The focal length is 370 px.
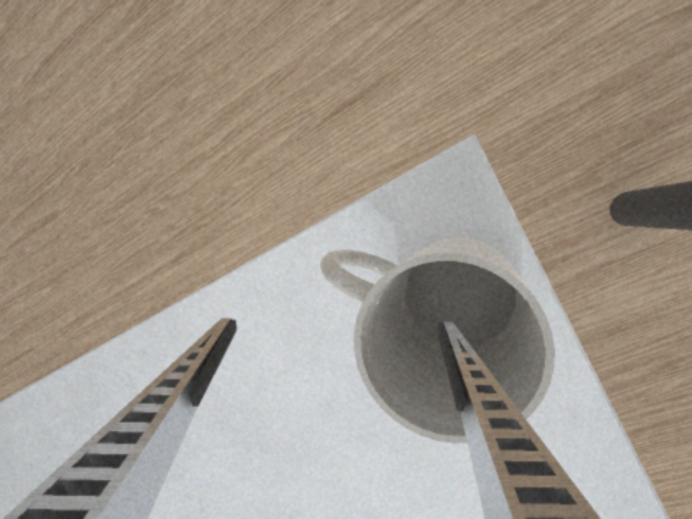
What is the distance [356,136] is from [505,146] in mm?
431

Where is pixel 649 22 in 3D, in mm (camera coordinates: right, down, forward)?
(735, -574, 855)

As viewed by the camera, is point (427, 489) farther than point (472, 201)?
Yes

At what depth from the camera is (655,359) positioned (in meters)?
0.927

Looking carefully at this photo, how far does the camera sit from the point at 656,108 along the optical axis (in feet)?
2.850

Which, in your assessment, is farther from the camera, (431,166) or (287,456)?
(287,456)

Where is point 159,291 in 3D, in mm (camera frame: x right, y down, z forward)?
(-705, 123, 1454)

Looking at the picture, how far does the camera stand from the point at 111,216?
148.9 centimetres

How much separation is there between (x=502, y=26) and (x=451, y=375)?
114.2cm

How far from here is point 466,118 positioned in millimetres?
1019

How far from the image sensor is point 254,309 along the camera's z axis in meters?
0.293

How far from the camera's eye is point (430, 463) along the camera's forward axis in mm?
259

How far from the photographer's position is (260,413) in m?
0.302

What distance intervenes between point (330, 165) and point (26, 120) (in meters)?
1.335

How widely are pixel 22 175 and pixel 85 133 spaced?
39.6cm

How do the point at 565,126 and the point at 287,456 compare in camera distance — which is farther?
the point at 565,126

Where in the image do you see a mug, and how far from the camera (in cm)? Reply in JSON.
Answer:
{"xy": [411, 326], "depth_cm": 23.7}

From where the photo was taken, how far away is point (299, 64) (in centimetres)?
116.5
